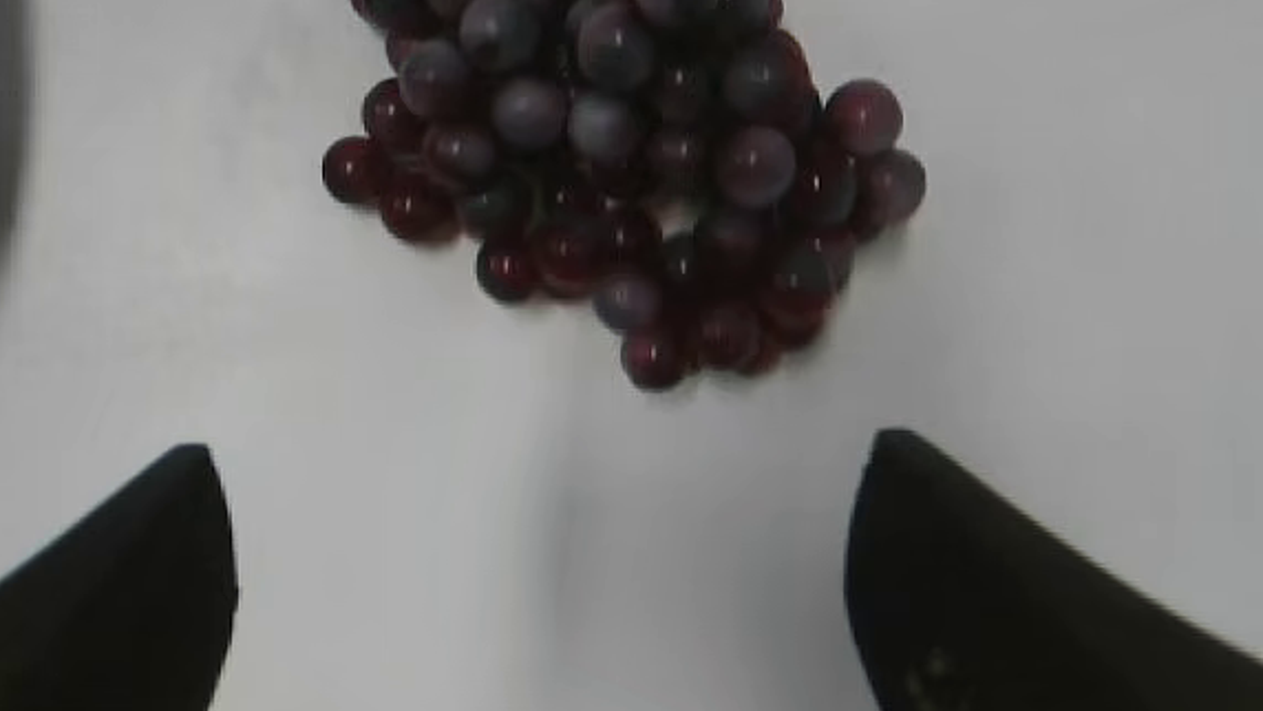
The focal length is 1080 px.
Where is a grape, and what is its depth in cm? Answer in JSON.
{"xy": [612, 102], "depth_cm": 23.9}
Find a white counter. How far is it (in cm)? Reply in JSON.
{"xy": [1089, 80], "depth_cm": 28.3}
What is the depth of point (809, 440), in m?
0.27
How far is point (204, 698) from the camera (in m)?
0.11
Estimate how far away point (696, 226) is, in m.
0.26
